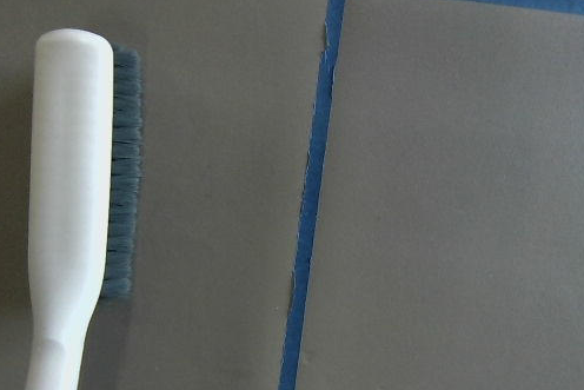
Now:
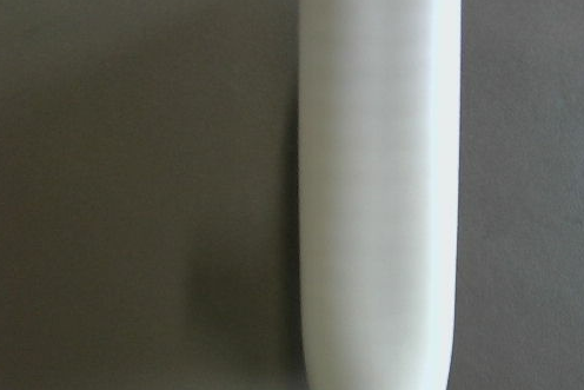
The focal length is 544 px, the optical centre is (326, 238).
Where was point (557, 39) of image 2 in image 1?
[185, 90]
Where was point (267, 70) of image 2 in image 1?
[20, 118]
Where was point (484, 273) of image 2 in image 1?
[156, 230]
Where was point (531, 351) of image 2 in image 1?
[188, 274]
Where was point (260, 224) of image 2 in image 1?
[23, 209]
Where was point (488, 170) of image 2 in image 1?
[153, 169]
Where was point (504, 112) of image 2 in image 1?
[159, 134]
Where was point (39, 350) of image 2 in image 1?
out of view
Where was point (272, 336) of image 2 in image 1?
hidden
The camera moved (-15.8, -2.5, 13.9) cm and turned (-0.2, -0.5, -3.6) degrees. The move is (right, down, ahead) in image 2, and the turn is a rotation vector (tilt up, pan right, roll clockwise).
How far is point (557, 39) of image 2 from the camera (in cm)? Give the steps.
Match in image 1: (185, 90)
Lens distortion: small
Corrected for the turn = (185, 90) rotated by (0.2, 0.5, 3.6) degrees = (200, 80)
Shift in x = 200 - 557 = -357 px
Pixels from centre = 200 - 326 = -126 px
Depth = (focal length · move right - pixels from centre · move ahead) / shift = (544 · (-15.8) - (-126) · 13.9) / (-357) = (-8595.2 - (-1751.4)) / (-357) = -6843.8 / (-357) = 19.2 cm
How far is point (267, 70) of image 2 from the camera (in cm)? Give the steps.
Match in image 1: (20, 118)
Lens distortion: small
Corrected for the turn = (20, 118) rotated by (0.2, 0.5, 3.6) degrees = (34, 98)
Shift in x = 34 - 267 = -233 px
Pixels from centre = 34 - 326 = -292 px
Depth = (focal length · move right - pixels from centre · move ahead) / shift = (544 · (-15.8) - (-292) · 13.9) / (-233) = (-8595.2 - (-4058.8)) / (-233) = -4536.4 / (-233) = 19.5 cm
